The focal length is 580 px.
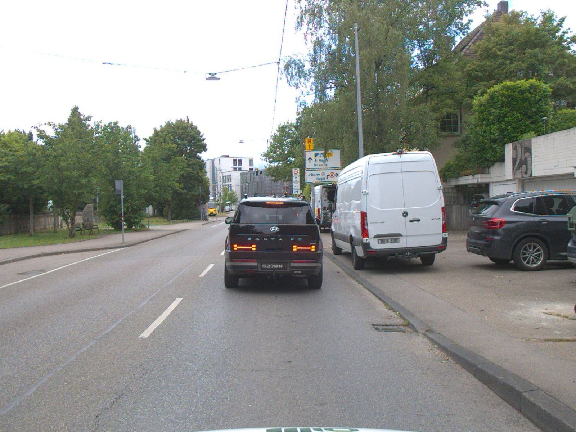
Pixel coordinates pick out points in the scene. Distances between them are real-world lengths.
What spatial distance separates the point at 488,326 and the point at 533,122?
17694 mm

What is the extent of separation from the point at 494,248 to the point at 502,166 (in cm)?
1279

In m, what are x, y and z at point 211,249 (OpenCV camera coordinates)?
(-2.84, 1.19, 21.51)

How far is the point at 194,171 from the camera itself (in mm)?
67291

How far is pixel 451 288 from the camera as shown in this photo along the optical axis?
412 inches

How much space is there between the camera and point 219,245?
23398 mm

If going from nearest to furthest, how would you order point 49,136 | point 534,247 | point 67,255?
point 534,247 < point 67,255 < point 49,136

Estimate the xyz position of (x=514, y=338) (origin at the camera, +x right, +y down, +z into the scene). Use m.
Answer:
(2.58, 1.33, 6.66)

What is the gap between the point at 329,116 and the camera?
30.8 meters

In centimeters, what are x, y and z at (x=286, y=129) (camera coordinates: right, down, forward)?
(-25, -1028, 7199)

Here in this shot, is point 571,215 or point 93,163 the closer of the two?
point 571,215

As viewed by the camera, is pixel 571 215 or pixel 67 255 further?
pixel 67 255

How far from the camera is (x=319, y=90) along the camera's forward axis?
30.3 metres

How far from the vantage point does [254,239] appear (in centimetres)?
1040

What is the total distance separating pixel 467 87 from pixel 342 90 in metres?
7.54

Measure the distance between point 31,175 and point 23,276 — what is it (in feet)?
65.0

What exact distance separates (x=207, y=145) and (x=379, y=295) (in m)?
60.1

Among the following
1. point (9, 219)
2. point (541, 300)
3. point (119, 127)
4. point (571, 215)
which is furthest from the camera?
point (119, 127)

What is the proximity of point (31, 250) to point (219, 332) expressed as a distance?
1893cm

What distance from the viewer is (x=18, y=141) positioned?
3852 cm

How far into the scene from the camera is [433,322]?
308 inches

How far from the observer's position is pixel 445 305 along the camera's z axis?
8859mm

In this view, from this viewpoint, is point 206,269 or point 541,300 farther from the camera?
point 206,269
